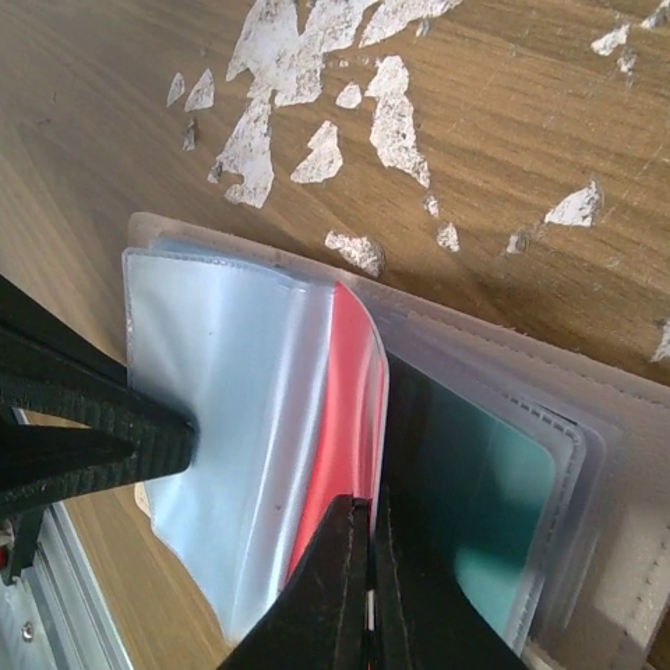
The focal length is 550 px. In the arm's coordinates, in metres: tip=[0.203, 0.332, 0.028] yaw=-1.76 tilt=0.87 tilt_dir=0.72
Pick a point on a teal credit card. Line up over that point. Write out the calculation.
Teal credit card: at (480, 478)
Where the gripper would land: (431, 504)
Offset right in the image ≈ 0.012 m
Offset up in the image ≈ 0.006 m
Image right, in the arm's axes = (cos(yaw), sin(yaw)) = (cos(-1.76), sin(-1.76)) = (-0.188, -0.982)
Image up, in the arm's axes = (-sin(yaw), cos(yaw)) = (0.982, -0.188)
Move = offset right · image right + offset up · image up = 0.012 · (-0.188, -0.982) + 0.006 · (0.982, -0.188) = (0.004, -0.013) m
Goal = tip + move = (0.203, 0.332) + (0.004, -0.013) = (0.207, 0.319) m
Distance to move = √(0.004² + (-0.013)²) = 0.014 m
Lined up before moving (within 0.02 m)? 0.014 < 0.02, so yes
